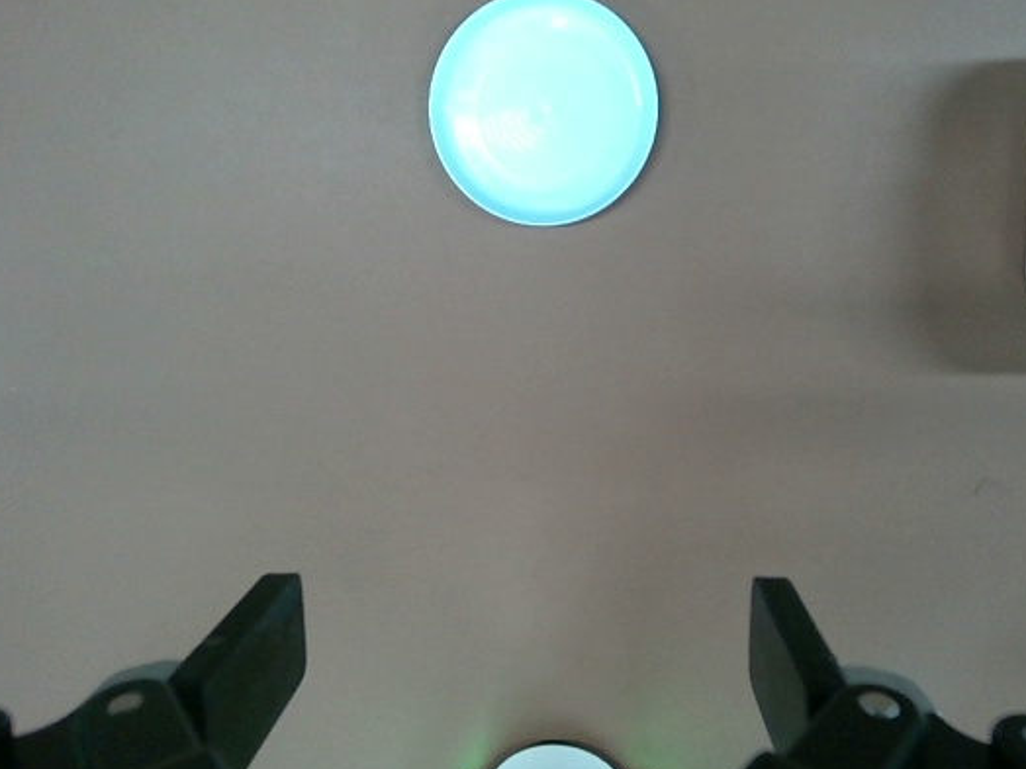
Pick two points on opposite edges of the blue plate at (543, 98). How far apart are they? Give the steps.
Actual size ≈ 18.5 cm
Edge pixels: (429, 106), (656, 106)
Apparent size = 656 - 429 = 227 px
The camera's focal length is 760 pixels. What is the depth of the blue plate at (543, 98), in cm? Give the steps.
Depth = focal length × actual size / apparent size = 760 × 18.5 / 227 = 61.9 cm
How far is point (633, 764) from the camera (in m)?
0.740
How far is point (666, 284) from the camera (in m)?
0.653
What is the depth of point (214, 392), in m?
0.689
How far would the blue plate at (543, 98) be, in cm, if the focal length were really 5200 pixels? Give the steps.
Depth = focal length × actual size / apparent size = 5200 × 18.5 / 227 = 423.8 cm
